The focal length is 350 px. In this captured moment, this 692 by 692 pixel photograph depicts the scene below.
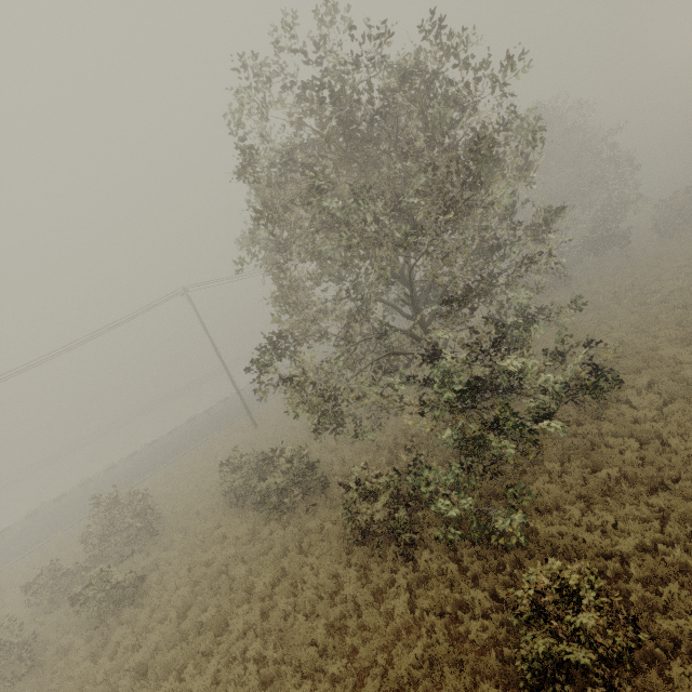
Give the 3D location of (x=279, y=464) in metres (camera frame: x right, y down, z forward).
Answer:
(-2.87, 5.11, 14.95)

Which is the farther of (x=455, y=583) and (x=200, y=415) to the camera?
(x=200, y=415)

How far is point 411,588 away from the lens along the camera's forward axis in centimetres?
998

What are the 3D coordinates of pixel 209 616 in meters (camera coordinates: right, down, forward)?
(-4.56, 9.04, 11.55)

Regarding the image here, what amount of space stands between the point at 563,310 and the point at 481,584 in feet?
33.9

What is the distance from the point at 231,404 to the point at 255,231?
33.1 m

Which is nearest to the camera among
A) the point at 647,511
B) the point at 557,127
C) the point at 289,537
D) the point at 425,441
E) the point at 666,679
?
the point at 666,679

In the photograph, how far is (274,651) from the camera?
10008 millimetres

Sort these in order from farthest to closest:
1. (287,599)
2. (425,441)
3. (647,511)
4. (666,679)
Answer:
1. (425,441)
2. (287,599)
3. (647,511)
4. (666,679)

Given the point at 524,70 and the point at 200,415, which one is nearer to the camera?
the point at 524,70

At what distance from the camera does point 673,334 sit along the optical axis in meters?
15.6

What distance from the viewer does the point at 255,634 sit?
10.8m

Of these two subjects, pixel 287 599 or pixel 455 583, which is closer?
pixel 455 583

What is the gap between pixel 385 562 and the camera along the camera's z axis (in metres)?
10.8

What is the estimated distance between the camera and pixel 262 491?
14.9 m

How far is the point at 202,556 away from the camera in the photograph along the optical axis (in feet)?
48.5

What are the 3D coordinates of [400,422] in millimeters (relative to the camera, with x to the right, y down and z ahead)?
(2954, 4124, 18719)

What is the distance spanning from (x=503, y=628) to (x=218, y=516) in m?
13.8

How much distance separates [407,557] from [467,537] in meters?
2.06

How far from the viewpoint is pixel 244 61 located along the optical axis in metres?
7.42

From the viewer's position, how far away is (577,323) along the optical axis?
2106cm
